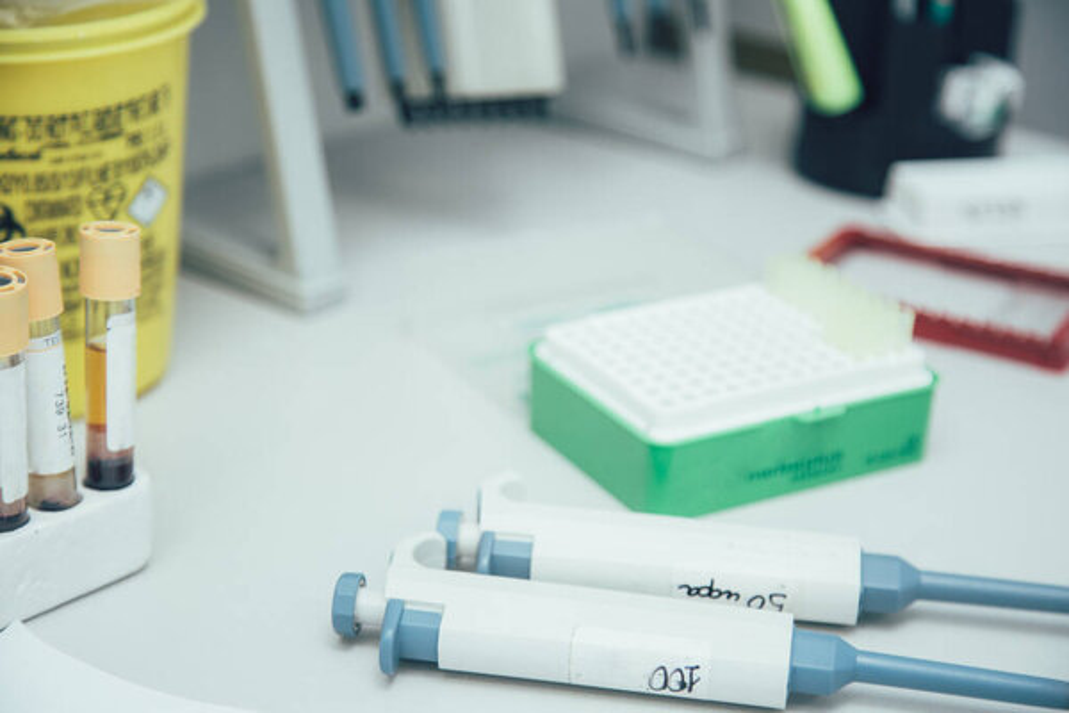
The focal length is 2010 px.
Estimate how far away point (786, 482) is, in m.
0.696
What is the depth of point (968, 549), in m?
0.666
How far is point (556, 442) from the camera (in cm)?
71.8
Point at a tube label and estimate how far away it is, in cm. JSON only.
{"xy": [48, 407], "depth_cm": 60.7}
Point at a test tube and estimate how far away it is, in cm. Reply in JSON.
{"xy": [111, 350], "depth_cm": 62.2}
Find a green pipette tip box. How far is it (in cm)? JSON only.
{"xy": [724, 403], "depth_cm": 67.7}
